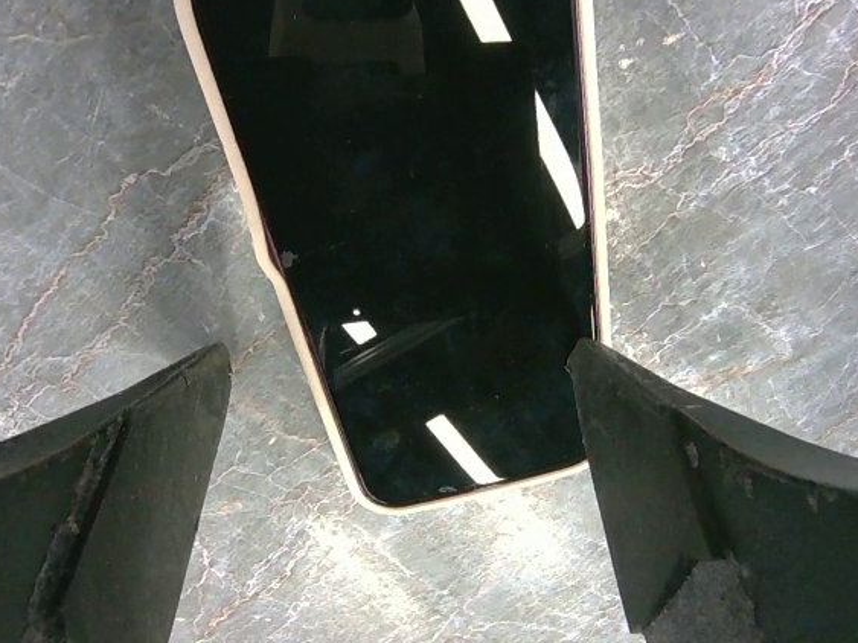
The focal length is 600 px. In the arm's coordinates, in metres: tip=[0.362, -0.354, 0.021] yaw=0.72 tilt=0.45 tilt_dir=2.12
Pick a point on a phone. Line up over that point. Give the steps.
Phone: at (393, 63)
Going straight down, the gripper lands at: (401, 354)
Gap right in the picture ≈ -0.001 m
Gap up in the picture ≈ 0.069 m
Picture right, in the arm's axes = (cos(yaw), sin(yaw)) = (cos(0.72), sin(0.72)) = (0.752, 0.659)
Picture up, in the arm's axes = (-sin(yaw), cos(yaw)) = (-0.659, 0.752)
Move = gap right × picture right + gap up × picture up = -0.001 × (0.752, 0.659) + 0.069 × (-0.659, 0.752) = (-0.046, 0.051) m
Goal = tip + move = (0.362, -0.354) + (-0.046, 0.051) = (0.316, -0.303) m
Distance to move = √((-0.046)² + 0.051²) = 0.069 m
Lined up already (within 0.02 m)? 0.069 ≥ 0.02, so no
